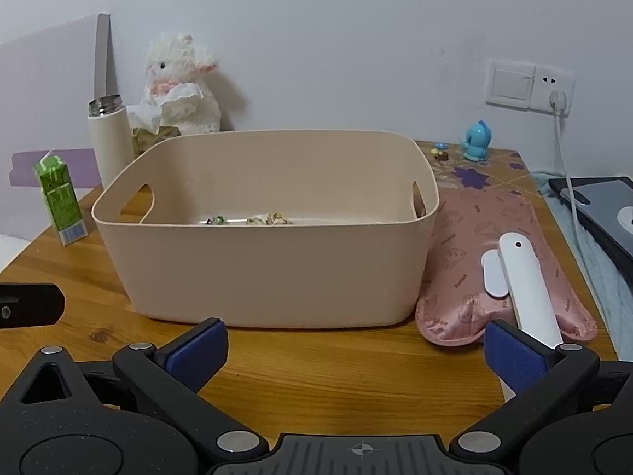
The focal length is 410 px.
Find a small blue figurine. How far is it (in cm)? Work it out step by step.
Pixel: (476, 142)
Opposite edges: (471, 161), (482, 120)
Size in the image = sqrt((482 - 471)**2 + (161 - 120)**2) = 42 px
Actual size ~ 7.4 cm
Depth = focal length * actual size / size in the image = 410 * 7.4 / 42 = 72.2 cm
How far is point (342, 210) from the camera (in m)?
0.490
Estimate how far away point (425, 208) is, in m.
0.360
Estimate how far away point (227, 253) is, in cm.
28.7
